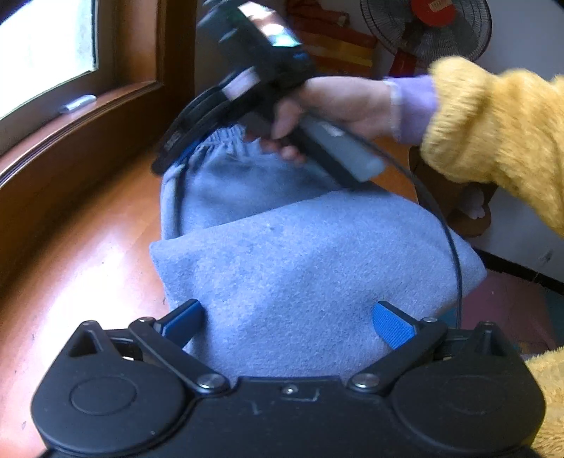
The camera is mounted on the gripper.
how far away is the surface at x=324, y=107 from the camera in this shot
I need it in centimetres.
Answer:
About 18.4cm
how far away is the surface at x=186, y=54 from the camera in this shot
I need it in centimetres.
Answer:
About 35.5cm
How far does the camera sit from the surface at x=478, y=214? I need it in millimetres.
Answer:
About 970mm
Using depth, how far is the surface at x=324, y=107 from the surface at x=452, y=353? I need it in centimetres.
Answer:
About 18.5cm
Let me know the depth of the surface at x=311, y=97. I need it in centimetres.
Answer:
About 17.6cm
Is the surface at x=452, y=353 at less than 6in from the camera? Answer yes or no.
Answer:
Yes
